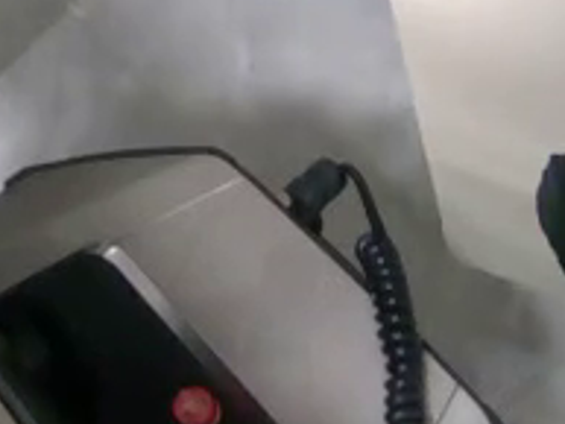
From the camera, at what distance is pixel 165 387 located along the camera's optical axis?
1.907 feet

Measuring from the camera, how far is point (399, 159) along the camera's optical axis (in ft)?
2.740

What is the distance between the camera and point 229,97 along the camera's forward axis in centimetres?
89.9

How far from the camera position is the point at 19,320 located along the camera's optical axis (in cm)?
61.5

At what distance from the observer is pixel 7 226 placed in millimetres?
629

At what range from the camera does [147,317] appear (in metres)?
0.592

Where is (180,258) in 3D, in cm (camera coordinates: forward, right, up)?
(59.5, -6.4, -2.9)

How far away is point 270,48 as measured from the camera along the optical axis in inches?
35.36

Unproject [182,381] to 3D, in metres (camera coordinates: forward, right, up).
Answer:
(0.578, -0.061, -0.102)

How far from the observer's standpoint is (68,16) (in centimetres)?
97.1

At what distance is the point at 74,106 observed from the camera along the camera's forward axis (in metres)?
0.950

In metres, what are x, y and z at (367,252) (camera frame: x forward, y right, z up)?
(0.567, 0.046, -0.023)
